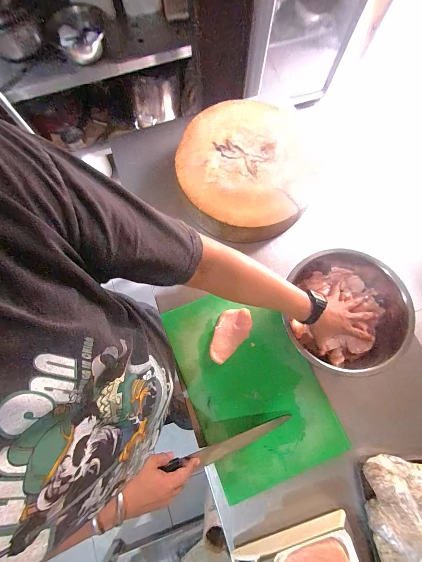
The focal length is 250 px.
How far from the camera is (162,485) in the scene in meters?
0.43

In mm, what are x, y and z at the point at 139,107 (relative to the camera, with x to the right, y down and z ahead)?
(-366, -885, 1300)

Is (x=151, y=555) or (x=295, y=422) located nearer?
(x=295, y=422)

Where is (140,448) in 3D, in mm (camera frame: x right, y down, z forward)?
(-101, 242, 359)

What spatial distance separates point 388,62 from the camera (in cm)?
158.3

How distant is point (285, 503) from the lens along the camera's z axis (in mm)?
551

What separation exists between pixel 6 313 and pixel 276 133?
0.75 metres

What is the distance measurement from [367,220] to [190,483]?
6.480 feet

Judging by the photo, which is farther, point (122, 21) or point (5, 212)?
point (122, 21)

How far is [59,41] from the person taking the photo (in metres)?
0.94

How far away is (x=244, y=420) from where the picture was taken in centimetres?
56.7

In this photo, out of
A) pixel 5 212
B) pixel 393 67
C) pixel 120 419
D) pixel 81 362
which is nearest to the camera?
pixel 5 212

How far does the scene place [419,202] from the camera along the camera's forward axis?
5.484 feet

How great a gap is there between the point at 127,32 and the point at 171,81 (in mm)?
239

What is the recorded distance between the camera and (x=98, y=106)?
125.4cm

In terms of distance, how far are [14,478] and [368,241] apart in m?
2.10

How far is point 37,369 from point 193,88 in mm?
1545

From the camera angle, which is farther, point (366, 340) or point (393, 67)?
point (393, 67)

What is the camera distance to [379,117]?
166.4cm

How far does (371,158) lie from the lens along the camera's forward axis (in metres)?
1.66

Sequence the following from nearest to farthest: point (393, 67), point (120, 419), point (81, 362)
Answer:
point (81, 362), point (120, 419), point (393, 67)

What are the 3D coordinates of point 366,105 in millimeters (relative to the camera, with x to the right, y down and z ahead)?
(946, -1067, 1546)

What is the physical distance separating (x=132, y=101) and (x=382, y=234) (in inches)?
69.29
